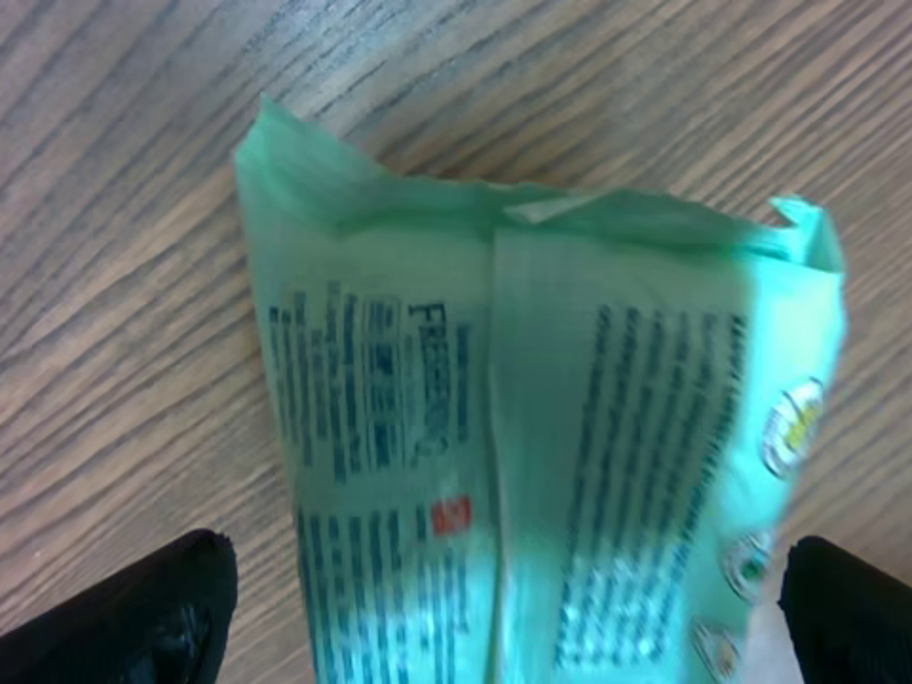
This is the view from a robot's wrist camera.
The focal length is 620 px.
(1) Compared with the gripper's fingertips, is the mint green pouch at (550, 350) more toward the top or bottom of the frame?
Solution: Top
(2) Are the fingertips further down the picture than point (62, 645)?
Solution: No
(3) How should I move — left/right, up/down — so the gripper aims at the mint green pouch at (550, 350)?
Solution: Right by 0 cm, up by 4 cm
